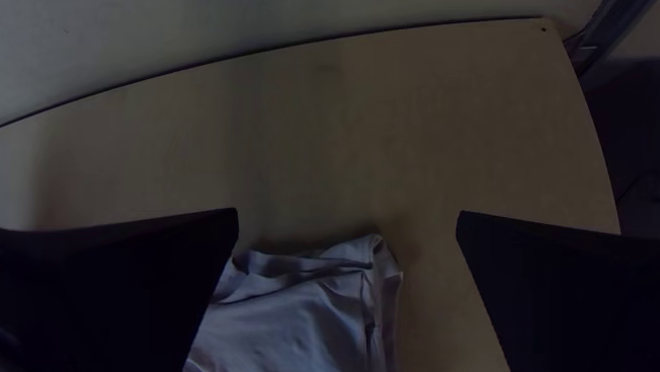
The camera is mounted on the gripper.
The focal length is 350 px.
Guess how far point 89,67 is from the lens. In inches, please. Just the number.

15.5

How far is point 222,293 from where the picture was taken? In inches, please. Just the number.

12.9

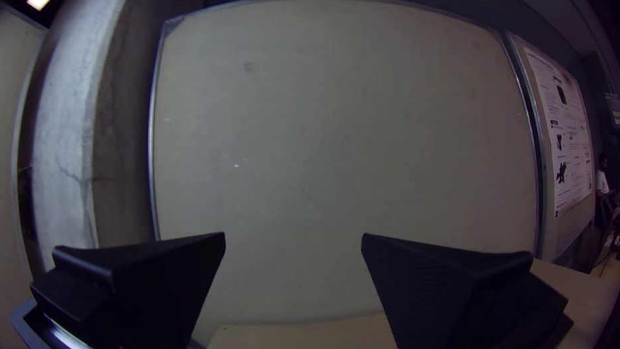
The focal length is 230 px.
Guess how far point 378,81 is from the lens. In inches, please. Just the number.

25.0

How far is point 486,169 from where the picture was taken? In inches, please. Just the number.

25.1

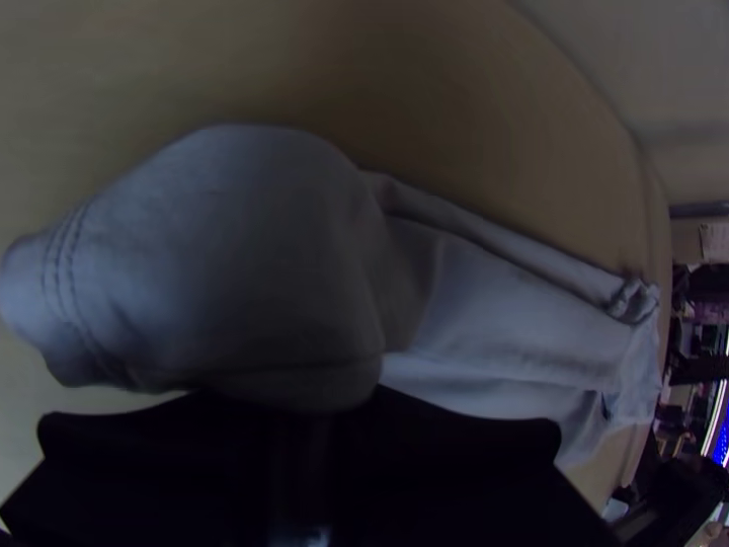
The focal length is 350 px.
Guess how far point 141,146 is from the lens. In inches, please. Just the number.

3.8

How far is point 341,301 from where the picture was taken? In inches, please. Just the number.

3.6

